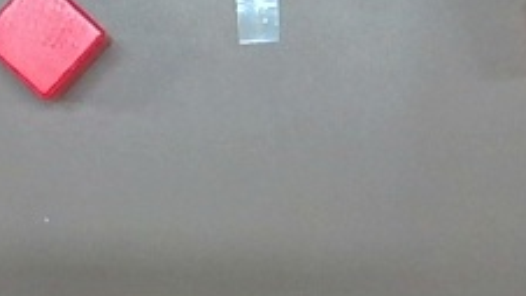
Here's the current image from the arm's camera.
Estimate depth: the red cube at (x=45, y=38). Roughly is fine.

49 cm from the camera.

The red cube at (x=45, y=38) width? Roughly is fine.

I'd estimate 5 cm.

